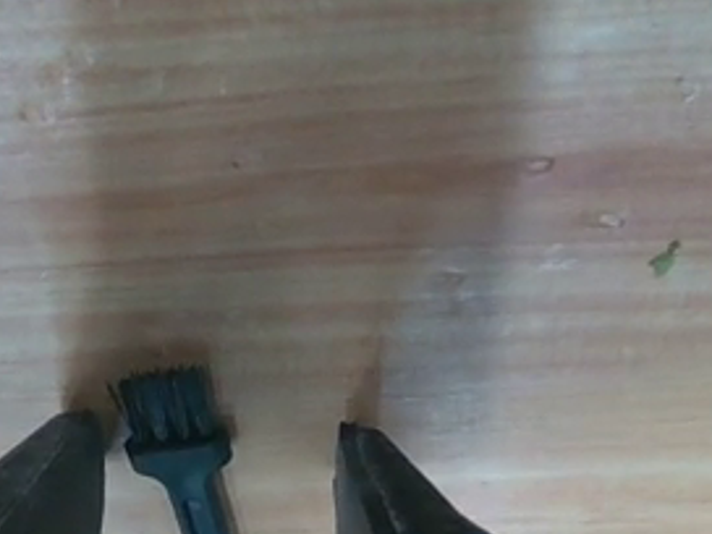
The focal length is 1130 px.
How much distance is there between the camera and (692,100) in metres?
0.120

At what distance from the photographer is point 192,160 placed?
0.120 m

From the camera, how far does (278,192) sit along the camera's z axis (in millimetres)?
124

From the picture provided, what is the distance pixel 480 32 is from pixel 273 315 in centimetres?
4.3

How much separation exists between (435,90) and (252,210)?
2.4 cm

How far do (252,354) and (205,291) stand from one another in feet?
0.039

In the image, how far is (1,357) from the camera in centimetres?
13.7

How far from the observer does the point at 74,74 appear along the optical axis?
0.113 metres

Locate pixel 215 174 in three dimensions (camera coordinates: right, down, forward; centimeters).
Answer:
(-1.5, -1.0, 12.2)

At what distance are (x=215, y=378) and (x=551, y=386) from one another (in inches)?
1.68

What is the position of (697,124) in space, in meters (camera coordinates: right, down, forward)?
(0.036, -0.015, 0.122)

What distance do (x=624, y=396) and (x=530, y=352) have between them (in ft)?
0.051

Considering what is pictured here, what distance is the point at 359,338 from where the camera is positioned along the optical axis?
13.8 centimetres

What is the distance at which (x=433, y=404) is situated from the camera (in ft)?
0.481

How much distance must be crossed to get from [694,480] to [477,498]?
0.098ft

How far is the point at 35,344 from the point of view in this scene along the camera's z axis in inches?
5.34

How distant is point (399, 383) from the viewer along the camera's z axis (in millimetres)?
144

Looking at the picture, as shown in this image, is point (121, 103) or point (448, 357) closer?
point (121, 103)

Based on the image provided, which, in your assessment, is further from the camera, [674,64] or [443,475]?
[443,475]

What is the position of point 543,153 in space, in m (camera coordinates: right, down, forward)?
(0.020, -0.012, 0.123)
